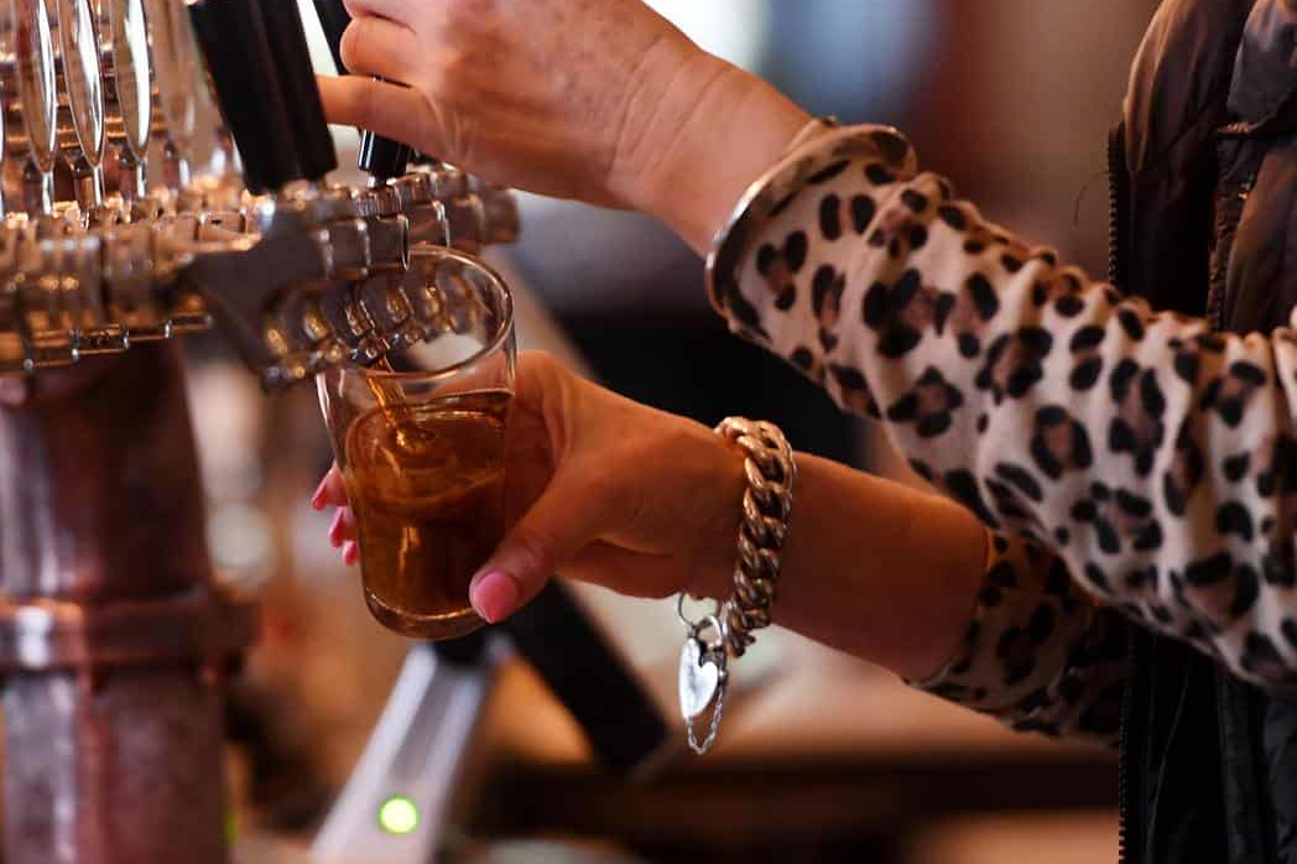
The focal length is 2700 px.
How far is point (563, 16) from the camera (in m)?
0.924
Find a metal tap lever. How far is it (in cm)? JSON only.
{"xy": [374, 145], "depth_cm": 97.6}
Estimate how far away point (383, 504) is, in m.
0.990
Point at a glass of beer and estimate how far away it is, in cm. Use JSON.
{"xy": [430, 446], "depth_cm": 99.1}
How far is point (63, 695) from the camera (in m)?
1.133
